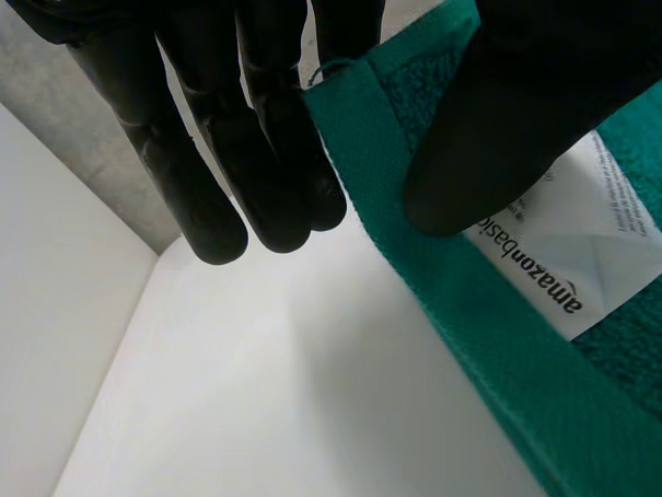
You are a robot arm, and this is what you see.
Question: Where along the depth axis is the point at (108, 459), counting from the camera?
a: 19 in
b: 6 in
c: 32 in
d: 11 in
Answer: d

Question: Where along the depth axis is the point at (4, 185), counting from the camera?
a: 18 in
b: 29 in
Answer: a

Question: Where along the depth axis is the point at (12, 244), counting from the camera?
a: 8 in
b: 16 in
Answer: b

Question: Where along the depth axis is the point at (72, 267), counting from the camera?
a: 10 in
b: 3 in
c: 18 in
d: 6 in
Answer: c

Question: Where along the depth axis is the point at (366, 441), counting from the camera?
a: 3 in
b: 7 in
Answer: b

